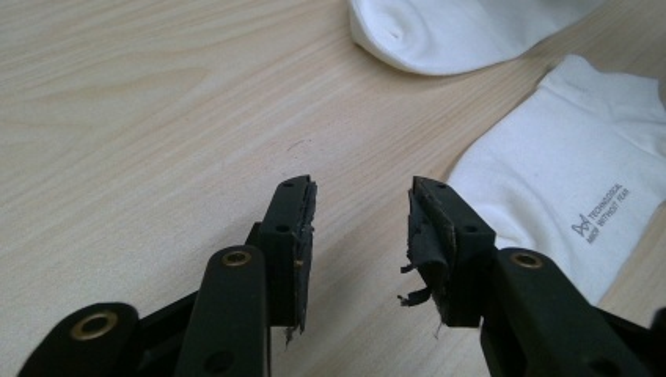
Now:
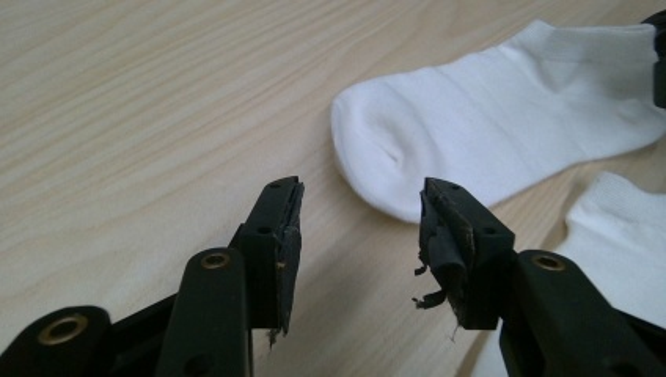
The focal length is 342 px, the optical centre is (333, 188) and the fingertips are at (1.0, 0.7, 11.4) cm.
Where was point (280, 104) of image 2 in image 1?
out of view
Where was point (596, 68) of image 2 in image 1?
out of view
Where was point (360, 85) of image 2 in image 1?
out of view
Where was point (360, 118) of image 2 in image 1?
[369, 7]
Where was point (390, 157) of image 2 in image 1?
[392, 35]
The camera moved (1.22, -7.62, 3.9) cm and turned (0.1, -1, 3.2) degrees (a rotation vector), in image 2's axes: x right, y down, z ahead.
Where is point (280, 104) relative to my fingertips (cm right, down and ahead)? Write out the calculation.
Same point in image 1: out of view, so can't triangulate
Estimated depth ≈ 16.5 cm
Right of the camera = (x − centre x) × depth / focal length = (280 − 333) × 16.5 / 342 = -2.6 cm
Down from the camera = (y − centre y) × depth / focal length = (104 − 188) × 16.5 / 342 = -4.1 cm
Offset = (right, down, depth) − fingertips = (-2.6, -4.1, 16.5) − (1.0, 0.7, 11.4) = (-3.6, -4.8, 5.1) cm
Between the fingers? no
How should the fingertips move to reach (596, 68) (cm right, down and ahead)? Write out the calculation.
Same point in image 1: out of view, so can't triangulate
Estimated depth ≈ 19.1 cm
Right of the camera ≈ 14.9 cm
Down from the camera ≈ -6.8 cm
Offset = (right, down, depth) − fingertips = (14.9, -6.8, 19.1) − (1.0, 0.7, 11.4) = (13.9, -7.5, 7.7) cm
Between the fingers? no
